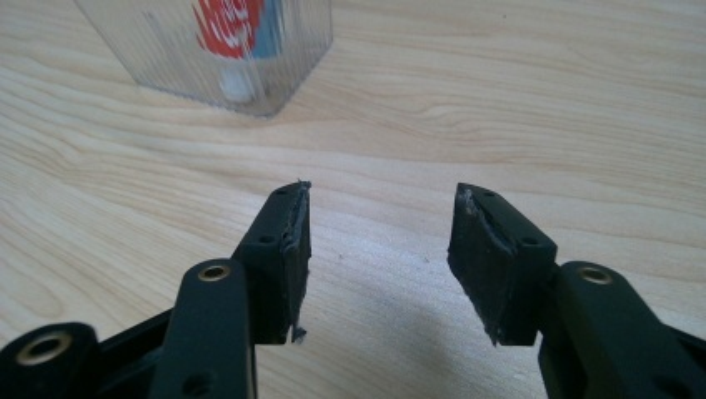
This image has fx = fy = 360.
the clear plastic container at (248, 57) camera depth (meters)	0.163
